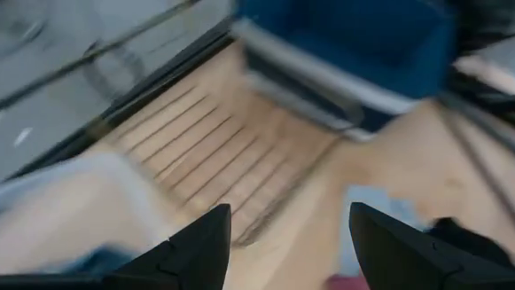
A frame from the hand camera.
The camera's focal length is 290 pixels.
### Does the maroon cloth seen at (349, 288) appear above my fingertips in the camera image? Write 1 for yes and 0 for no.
0

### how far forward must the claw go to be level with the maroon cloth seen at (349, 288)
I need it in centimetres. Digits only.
15.1

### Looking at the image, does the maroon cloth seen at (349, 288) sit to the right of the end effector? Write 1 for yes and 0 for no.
1

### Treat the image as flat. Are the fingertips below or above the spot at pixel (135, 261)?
above

